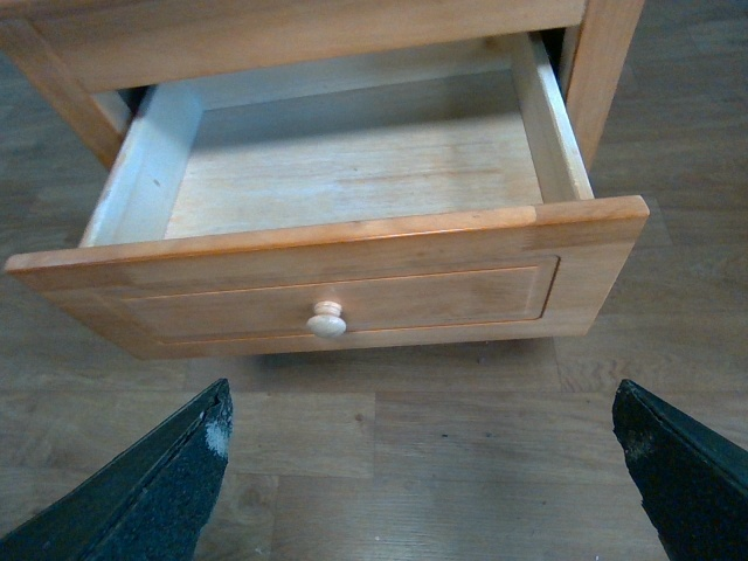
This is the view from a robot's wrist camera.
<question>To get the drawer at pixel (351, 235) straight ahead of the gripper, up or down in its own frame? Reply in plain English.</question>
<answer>Shift down.</answer>
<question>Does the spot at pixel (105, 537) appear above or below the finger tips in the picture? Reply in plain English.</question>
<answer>In the picture, the spot at pixel (105, 537) is below the finger tips.</answer>
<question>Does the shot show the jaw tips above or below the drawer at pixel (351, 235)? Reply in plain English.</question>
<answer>In the shot, the jaw tips are below the drawer at pixel (351, 235).</answer>
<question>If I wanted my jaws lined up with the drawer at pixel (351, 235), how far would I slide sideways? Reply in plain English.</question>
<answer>Looks like 0.8 inches left.</answer>
